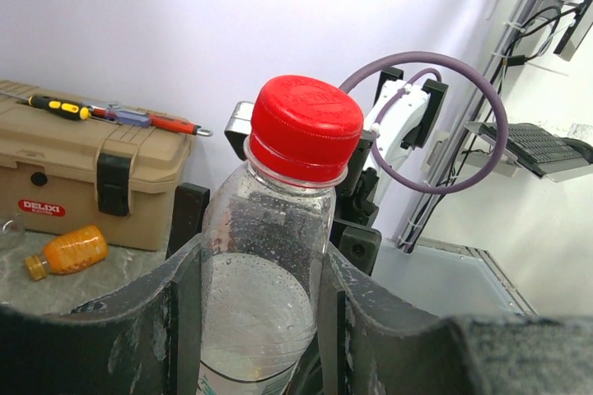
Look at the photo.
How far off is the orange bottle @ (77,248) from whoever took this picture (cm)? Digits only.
59

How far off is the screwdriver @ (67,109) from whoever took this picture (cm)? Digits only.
60

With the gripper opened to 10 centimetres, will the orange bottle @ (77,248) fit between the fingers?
Yes

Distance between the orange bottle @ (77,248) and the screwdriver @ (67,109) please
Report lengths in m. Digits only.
0.24

